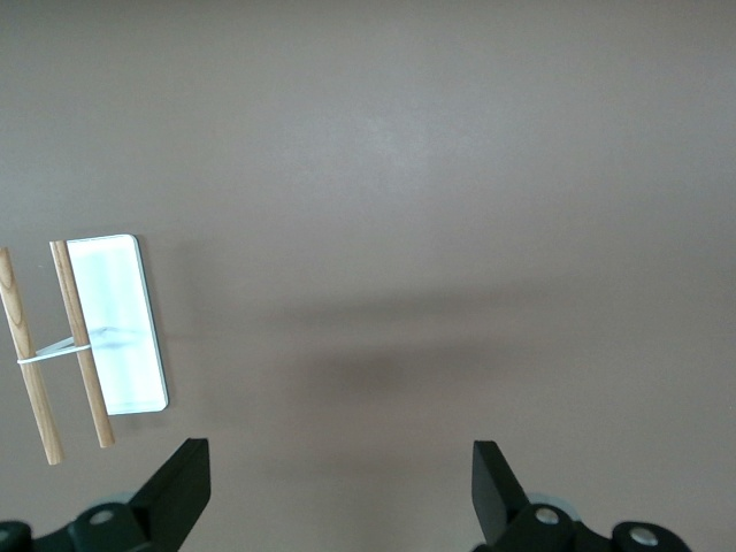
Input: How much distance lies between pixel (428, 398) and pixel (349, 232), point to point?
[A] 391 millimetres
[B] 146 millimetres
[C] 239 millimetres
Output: [C] 239 millimetres
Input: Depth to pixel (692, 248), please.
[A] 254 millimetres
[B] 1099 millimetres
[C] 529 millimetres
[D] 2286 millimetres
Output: [C] 529 millimetres
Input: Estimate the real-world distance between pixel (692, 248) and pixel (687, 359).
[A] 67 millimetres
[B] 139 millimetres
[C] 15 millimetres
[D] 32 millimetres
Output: [B] 139 millimetres
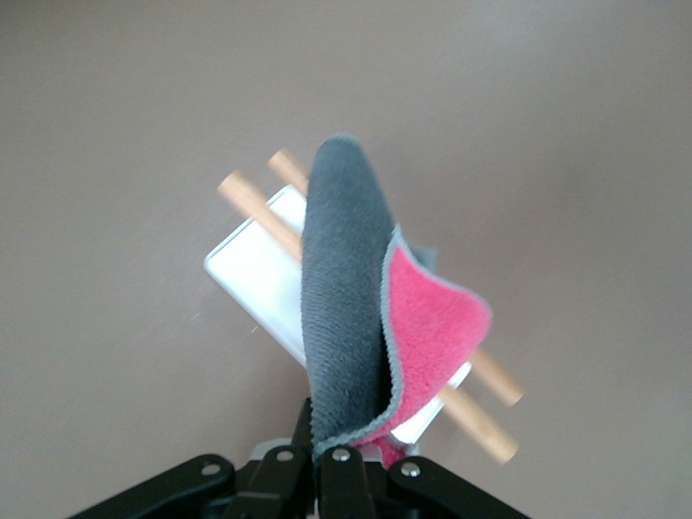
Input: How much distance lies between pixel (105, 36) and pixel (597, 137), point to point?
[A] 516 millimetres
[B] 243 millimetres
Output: [A] 516 millimetres
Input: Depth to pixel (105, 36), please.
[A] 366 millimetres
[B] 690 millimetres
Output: [A] 366 millimetres
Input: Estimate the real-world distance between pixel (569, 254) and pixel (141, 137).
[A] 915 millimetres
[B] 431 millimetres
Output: [B] 431 millimetres
